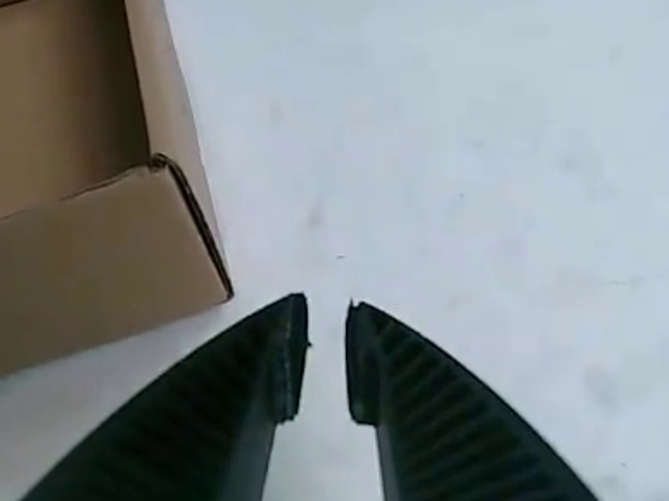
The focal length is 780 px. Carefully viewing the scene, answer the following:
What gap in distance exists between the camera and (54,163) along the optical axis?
25.0cm

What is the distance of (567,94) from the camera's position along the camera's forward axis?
0.254 m

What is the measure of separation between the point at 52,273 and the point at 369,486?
8.6 cm

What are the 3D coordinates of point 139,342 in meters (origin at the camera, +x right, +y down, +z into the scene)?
(-0.052, 0.025, 0.209)

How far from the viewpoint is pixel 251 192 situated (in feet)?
0.785

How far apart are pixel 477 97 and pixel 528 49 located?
0.031 m

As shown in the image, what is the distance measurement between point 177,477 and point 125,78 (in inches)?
7.86

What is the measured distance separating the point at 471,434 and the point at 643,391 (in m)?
0.102

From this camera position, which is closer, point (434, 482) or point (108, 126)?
point (434, 482)

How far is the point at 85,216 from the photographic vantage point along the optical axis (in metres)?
0.163

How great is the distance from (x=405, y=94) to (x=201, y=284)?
10.6 centimetres

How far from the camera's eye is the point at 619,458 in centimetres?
17.9

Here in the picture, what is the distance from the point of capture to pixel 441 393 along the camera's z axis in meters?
0.115

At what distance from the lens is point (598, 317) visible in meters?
0.202

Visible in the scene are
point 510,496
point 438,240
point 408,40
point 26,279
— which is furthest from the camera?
point 408,40

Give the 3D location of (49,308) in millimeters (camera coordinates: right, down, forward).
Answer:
(-66, 13, 184)

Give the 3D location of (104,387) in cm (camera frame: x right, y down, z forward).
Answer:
(-5.9, 3.5, 20.3)

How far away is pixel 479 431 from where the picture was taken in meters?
0.105

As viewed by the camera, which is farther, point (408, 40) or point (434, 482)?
point (408, 40)

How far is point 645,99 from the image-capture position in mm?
249

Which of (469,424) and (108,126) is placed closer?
(469,424)

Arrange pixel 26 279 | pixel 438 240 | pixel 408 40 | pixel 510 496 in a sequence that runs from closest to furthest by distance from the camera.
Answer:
pixel 510 496 < pixel 26 279 < pixel 438 240 < pixel 408 40

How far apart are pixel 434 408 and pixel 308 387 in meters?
0.091
